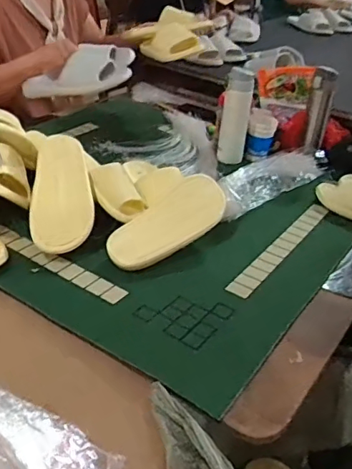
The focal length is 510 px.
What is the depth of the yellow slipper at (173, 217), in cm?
93.2
